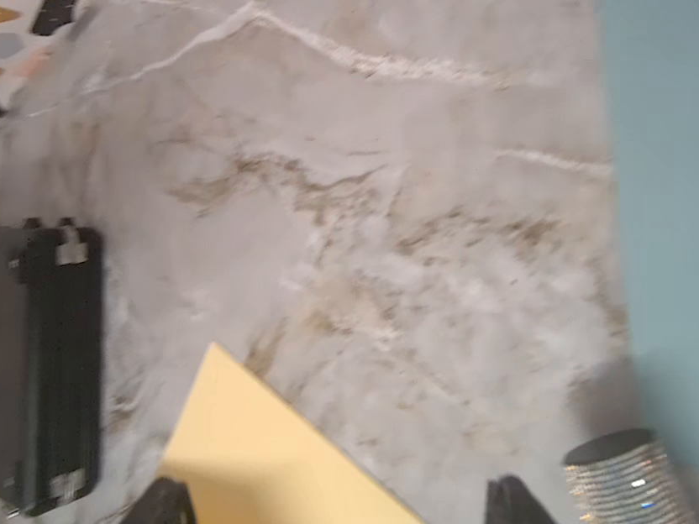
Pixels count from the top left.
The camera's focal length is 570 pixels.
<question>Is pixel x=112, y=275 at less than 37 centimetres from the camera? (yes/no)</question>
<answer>No.</answer>
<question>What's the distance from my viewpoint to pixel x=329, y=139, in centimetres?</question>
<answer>Around 33.6 centimetres.</answer>
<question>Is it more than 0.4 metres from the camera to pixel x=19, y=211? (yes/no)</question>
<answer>Yes.</answer>
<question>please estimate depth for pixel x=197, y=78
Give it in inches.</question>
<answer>Around 15.9 inches.</answer>
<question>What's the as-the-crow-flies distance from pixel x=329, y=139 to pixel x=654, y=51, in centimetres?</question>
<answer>Around 17.6 centimetres.</answer>
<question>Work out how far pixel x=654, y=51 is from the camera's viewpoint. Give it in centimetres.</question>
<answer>Around 23.4 centimetres.</answer>
